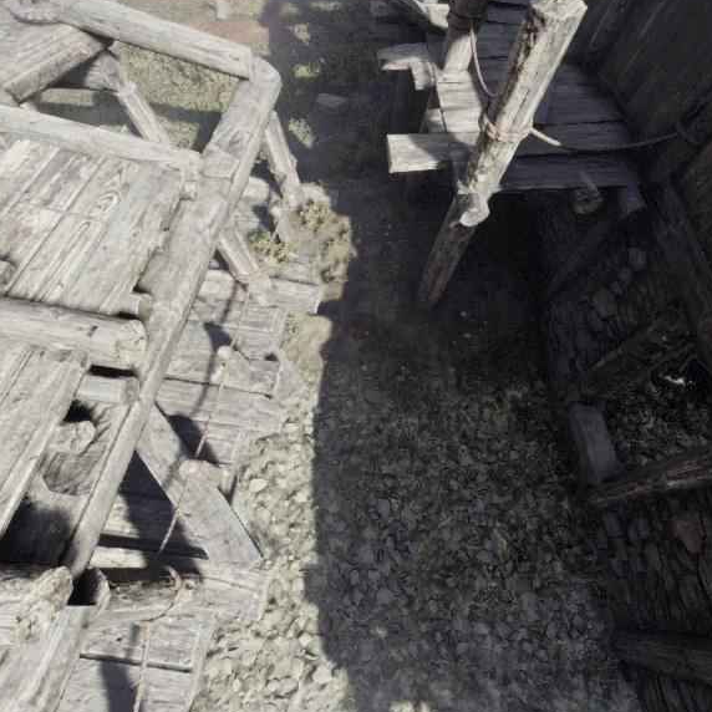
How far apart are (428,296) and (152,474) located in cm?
482

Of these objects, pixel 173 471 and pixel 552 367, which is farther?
pixel 552 367

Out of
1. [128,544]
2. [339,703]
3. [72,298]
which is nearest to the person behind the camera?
[72,298]

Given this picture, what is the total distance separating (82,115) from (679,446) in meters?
14.4

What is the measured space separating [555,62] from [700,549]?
4.90 metres

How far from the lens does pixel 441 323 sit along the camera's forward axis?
713 cm

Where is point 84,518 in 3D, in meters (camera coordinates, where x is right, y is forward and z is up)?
(-2.04, 3.12, -1.21)

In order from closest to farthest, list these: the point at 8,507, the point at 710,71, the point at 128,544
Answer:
the point at 8,507 → the point at 710,71 → the point at 128,544

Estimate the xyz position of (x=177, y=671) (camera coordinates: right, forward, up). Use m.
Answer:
(-1.89, 4.43, -3.34)

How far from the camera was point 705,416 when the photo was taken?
7014 millimetres

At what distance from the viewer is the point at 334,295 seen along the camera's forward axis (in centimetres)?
720

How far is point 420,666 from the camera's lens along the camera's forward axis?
19.1ft

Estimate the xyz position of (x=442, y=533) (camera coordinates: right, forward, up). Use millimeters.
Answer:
(1378, 6371, -2789)

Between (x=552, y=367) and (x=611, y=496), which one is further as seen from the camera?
(x=552, y=367)

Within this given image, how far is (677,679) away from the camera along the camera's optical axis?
438cm

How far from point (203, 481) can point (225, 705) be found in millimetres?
3333

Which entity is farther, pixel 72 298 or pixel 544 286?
pixel 544 286

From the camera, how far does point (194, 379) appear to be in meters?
6.00

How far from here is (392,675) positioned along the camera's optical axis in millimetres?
5822

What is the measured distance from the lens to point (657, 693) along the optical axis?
184 inches

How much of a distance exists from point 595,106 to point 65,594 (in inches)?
293

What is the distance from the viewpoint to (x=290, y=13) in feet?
38.7

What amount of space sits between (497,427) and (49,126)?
7341mm
